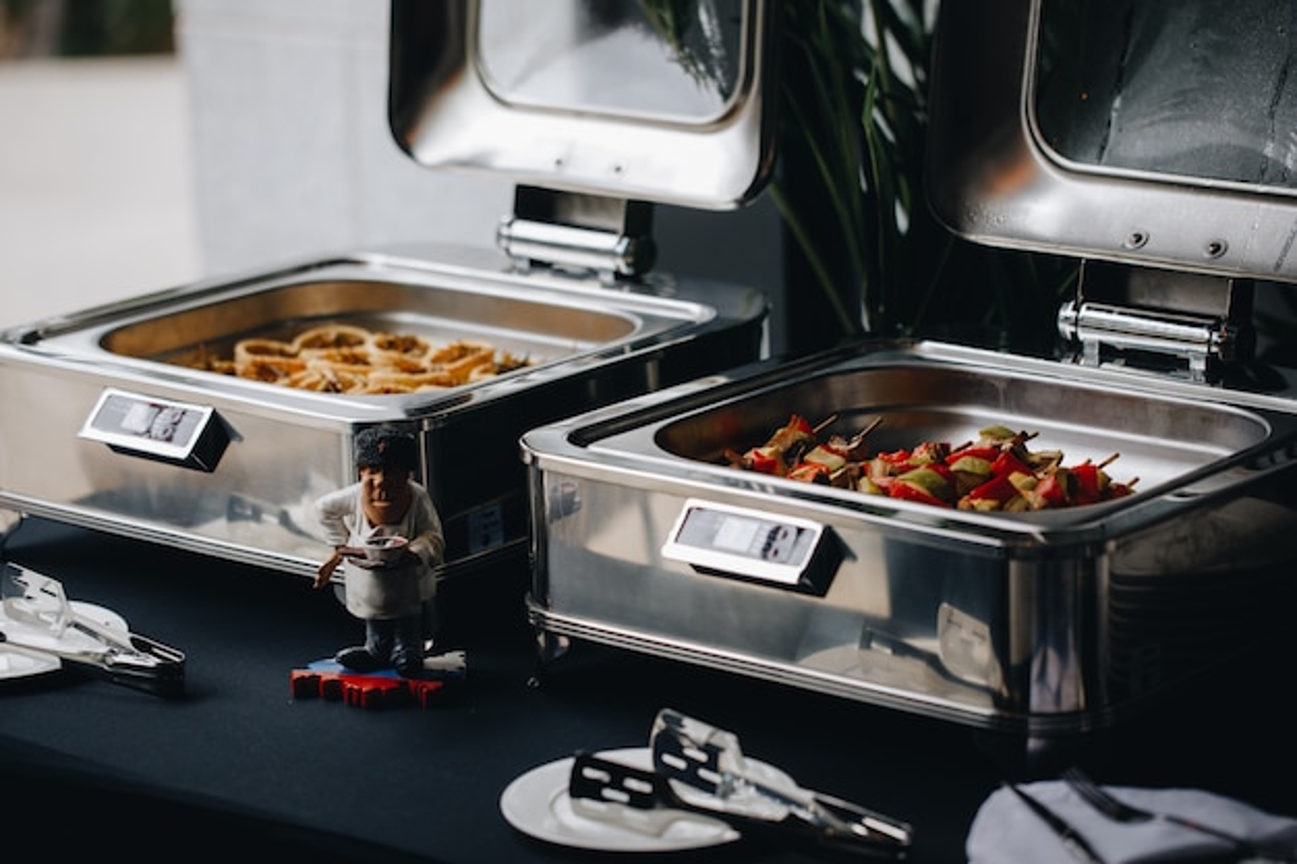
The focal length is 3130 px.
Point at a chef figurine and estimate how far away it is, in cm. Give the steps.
Position in the image: (384, 581)
Edges: (378, 427), (390, 666)
Span in the image = √((390 − 378)² + (666 − 427)²) = 239 px
True span ≈ 15.7 cm
Distance = focal length × true span ÷ span in the image = 3130 × 15.7 ÷ 239 = 205.6 cm
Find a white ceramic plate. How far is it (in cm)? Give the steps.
Position in the image: (583, 831)
Edges: (500, 796), (738, 836)
Span in the image = √((738 − 500)² + (836 − 796)²) = 241 px
True span ≈ 14.4 cm
Distance = focal length × true span ÷ span in the image = 3130 × 14.4 ÷ 241 = 187.0 cm
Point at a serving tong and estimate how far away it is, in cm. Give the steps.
Position in the image: (726, 792)
Edges: (572, 763), (912, 833)
Span in the image = √((912 − 572)² + (833 − 763)²) = 347 px
True span ≈ 20.7 cm
Distance = focal length × true span ÷ span in the image = 3130 × 20.7 ÷ 347 = 186.7 cm
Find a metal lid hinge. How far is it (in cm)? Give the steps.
Position in the image: (1159, 320)
Edges: (1059, 311), (1252, 328)
Span in the image = √((1252 − 1059)² + (328 − 311)²) = 194 px
True span ≈ 13.9 cm
Distance = focal length × true span ÷ span in the image = 3130 × 13.9 ÷ 194 = 224.3 cm
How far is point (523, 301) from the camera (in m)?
2.47
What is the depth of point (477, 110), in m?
2.60
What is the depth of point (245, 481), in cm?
215.7
